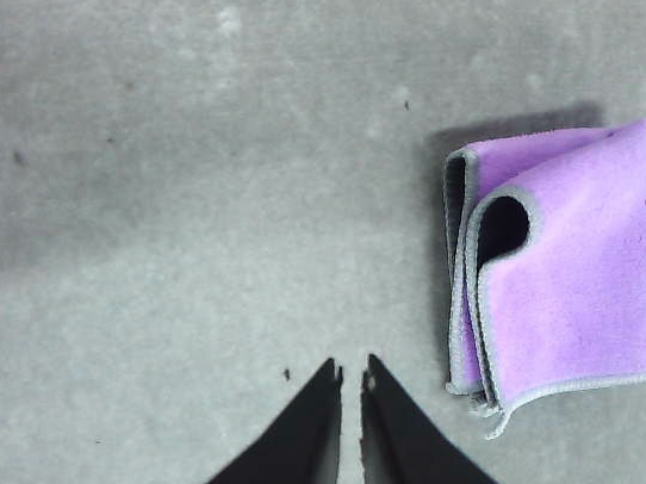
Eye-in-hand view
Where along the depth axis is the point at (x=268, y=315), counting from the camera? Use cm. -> 22.1
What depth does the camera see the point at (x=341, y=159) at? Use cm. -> 22.7
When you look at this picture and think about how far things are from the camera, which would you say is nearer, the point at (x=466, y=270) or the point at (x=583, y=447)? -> point at (x=466, y=270)
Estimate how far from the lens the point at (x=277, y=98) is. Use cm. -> 21.5
